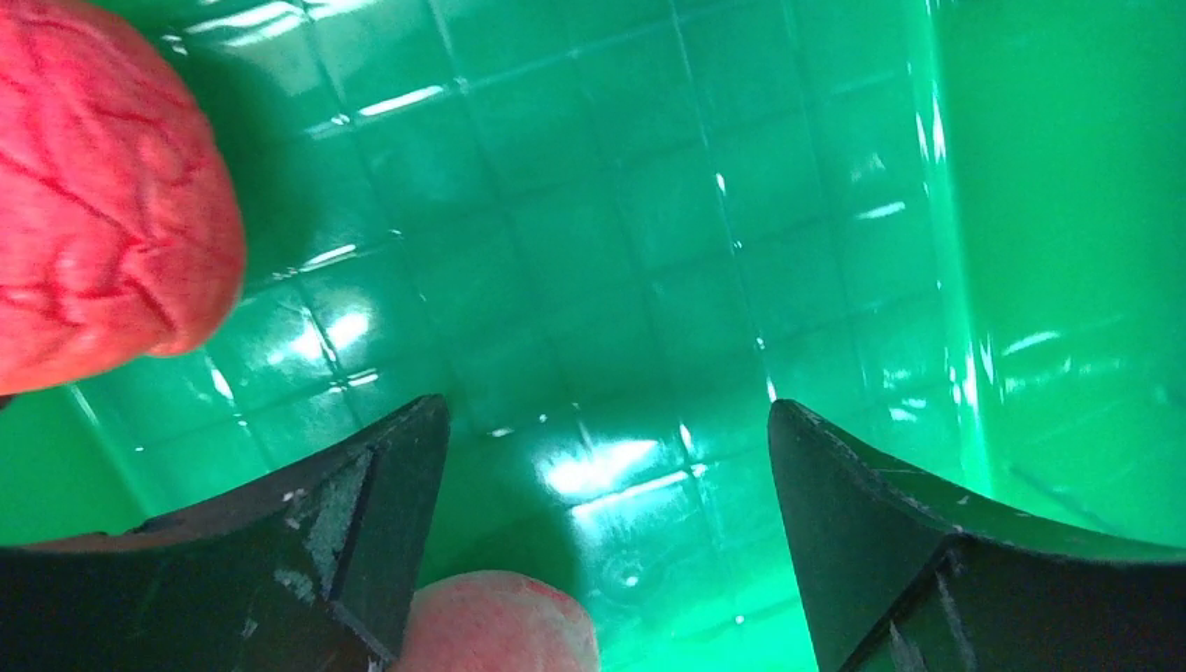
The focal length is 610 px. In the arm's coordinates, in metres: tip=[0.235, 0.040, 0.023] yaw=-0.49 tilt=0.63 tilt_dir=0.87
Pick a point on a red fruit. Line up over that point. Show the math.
Red fruit: pixel (120, 224)
Going straight down, the gripper lands at: (597, 402)
Gap right in the image ≈ -0.079 m
Gap up in the image ≈ 0.048 m
Image right, in the arm's axes = (cos(yaw), sin(yaw)) = (cos(-0.49), sin(-0.49)) = (0.882, -0.471)
Image up, in the arm's axes = (-sin(yaw), cos(yaw)) = (0.471, 0.882)
Move = gap right × image right + gap up × image up = -0.079 × (0.882, -0.471) + 0.048 × (0.471, 0.882) = (-0.047, 0.080) m
New position = tip + move = (0.235, 0.040) + (-0.047, 0.080) = (0.188, 0.120) m
Length of the move = √((-0.047)² + 0.080²) = 0.093 m
Lined up to begin with (within 0.02 m)? 0.093 ≥ 0.02, so no
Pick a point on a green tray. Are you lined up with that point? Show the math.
Green tray: pixel (631, 216)
Going straight down, the gripper lands at: (597, 402)
Gap right in the image ≈ 0.008 m
Gap up in the image ≈ 0.047 m
Image right, in the arm's axes = (cos(yaw), sin(yaw)) = (cos(-0.49), sin(-0.49)) = (0.882, -0.471)
Image up, in the arm's axes = (-sin(yaw), cos(yaw)) = (0.471, 0.882)
Move = gap right × image right + gap up × image up = 0.008 × (0.882, -0.471) + 0.047 × (0.471, 0.882) = (0.029, 0.038) m
New position = tip + move = (0.235, 0.040) + (0.029, 0.038) = (0.264, 0.078) m
Length of the move = √(0.029² + 0.038²) = 0.048 m
Lined up (within 0.02 m)? 0.048 ≥ 0.02, so no
